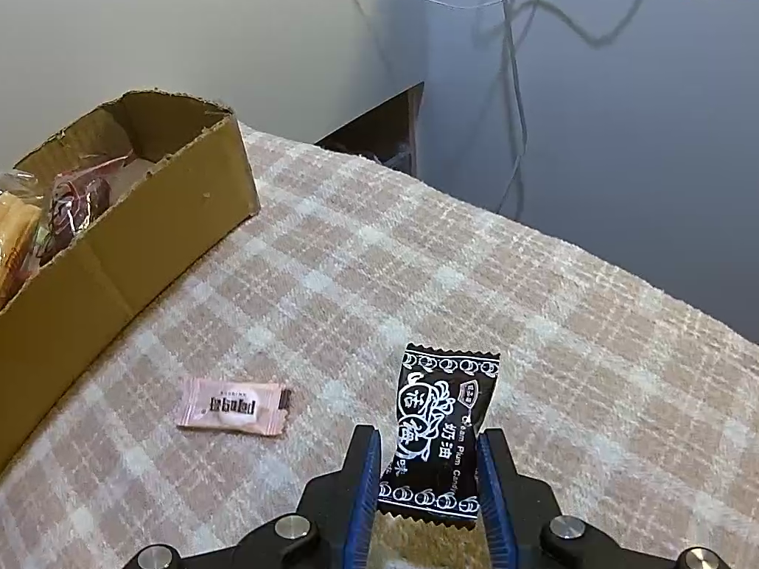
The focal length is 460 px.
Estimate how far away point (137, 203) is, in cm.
16.7
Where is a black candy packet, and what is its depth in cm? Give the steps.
Position in the image: (441, 427)
Opposite edges: (426, 522), (450, 350)
Apparent size = √((450 - 426)² + (522 - 350)²) = 174 px
Actual size ≈ 4.9 cm
Distance = focal length × actual size / apparent size = 460 × 4.9 / 174 = 13.0 cm
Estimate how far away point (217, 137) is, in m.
0.193
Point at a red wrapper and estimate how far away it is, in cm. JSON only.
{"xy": [76, 205], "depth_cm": 16.8}
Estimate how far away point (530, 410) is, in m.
0.166
